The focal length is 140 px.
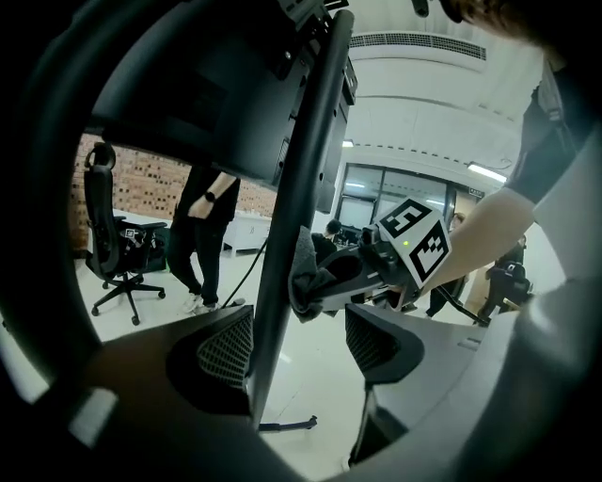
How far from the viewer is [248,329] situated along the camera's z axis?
0.082 metres

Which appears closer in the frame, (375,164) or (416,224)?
(416,224)

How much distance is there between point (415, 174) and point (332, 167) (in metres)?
3.749

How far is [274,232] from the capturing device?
0.157 m

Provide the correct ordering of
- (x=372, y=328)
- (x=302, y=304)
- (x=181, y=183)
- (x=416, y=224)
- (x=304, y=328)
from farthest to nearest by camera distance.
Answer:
(x=181, y=183)
(x=304, y=328)
(x=302, y=304)
(x=416, y=224)
(x=372, y=328)

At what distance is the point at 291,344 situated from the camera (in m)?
0.983

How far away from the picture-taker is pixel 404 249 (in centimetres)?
11.3

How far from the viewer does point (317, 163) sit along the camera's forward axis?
0.146 m

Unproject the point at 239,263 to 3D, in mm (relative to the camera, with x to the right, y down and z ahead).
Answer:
(-1029, 424, 2282)

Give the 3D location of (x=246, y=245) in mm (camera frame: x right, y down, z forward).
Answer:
(-1045, 140, 2690)

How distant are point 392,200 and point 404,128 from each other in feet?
5.666

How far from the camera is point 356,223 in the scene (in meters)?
3.543

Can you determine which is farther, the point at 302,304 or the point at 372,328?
the point at 302,304

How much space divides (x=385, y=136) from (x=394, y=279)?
3.408m

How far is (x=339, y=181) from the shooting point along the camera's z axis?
11.458 ft

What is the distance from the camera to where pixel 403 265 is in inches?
4.87

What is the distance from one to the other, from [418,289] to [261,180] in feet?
0.890

